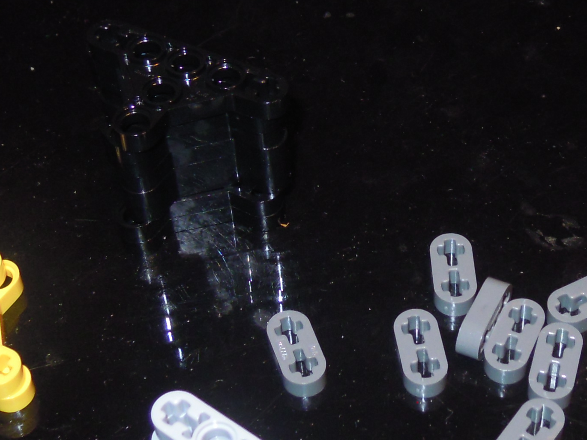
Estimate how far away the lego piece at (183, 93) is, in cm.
25.1
